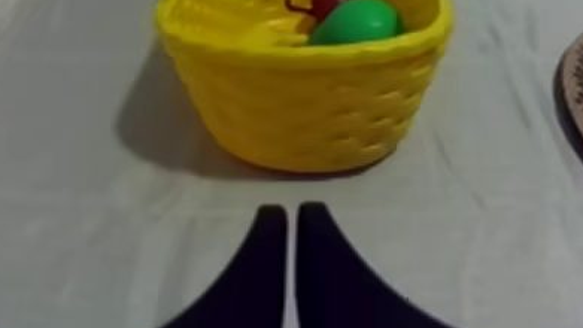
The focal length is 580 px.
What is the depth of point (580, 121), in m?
0.397
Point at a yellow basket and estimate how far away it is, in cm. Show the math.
Position in the image: (306, 108)
Opposite edges: (163, 40), (446, 40)
Span in the image = 446 - 163 = 283 px
Physical span ~ 16.8 cm
Distance = focal length * physical span / span in the image = 580 * 16.8 / 283 = 34.4 cm
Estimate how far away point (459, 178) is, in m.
0.374
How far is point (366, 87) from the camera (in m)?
0.330
